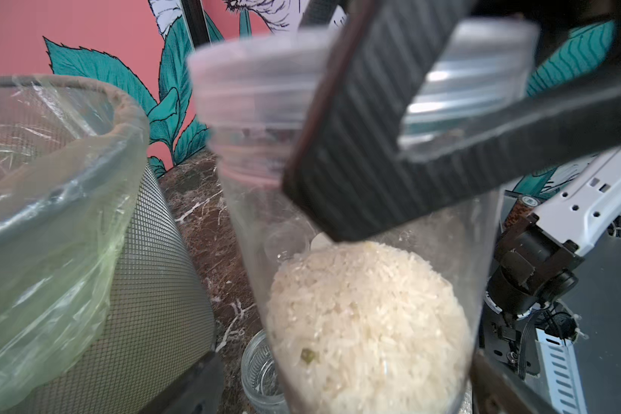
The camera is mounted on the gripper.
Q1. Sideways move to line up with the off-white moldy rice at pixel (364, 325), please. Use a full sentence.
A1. The sideways correction needed to align the end effector with the off-white moldy rice at pixel (364, 325) is 6 mm right.

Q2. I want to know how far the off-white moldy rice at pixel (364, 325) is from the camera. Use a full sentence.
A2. Seen from the camera, the off-white moldy rice at pixel (364, 325) lies at a depth of 83 mm.

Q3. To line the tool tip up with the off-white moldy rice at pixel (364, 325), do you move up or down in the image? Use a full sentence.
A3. Judging by the wrist camera, the tool tip reaches alignment with the off-white moldy rice at pixel (364, 325) by moving up.

